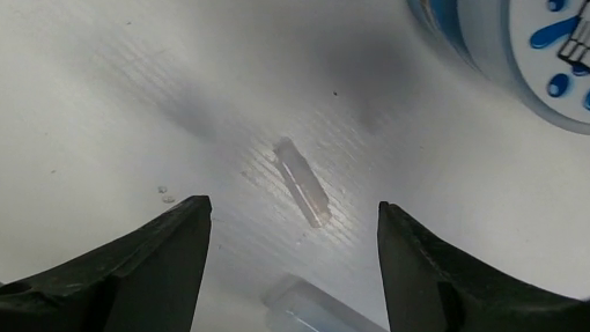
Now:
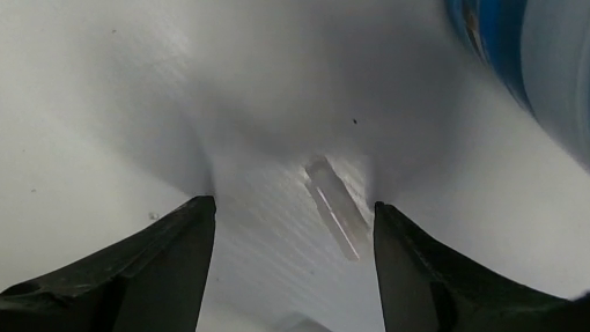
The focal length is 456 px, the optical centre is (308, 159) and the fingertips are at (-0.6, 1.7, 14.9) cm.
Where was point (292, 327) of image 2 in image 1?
[287, 289]
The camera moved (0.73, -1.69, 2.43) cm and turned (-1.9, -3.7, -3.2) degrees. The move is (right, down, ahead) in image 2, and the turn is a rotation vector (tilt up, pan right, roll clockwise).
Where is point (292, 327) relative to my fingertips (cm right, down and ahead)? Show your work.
In image 1: (287, 289)
Lens distortion: small
With the camera's turn undone = (287, 289) rotated by (1.9, 3.7, 3.2) degrees = (310, 272)
Disparity in y = 272 − 327 = -55 px
Pixels from centre = 272 − 159 = 113 px
Depth = (focal length × move down − pixels from centre × move ahead) ÷ disparity = (456 × (-1.69) − 113 × 2.43) ÷ (-55) = (-770.64 − 274.59) ÷ (-55) = -1045.23 ÷ (-55) = 19.0 cm
Right of the camera = (x − centre x) × depth ÷ focal length = (292 − 308) × 19.0 ÷ 456 = -0.7 cm
Down from the camera = (y − centre y) × depth ÷ focal length = (327 − 159) × 19.0 ÷ 456 = 7.0 cm
Offset = (right, down, depth) − fingertips = (-0.7, 7.0, 19.0) − (-0.6, 1.7, 14.9) = (-0.1, 5.3, 4.1) cm
Between the fingers? no
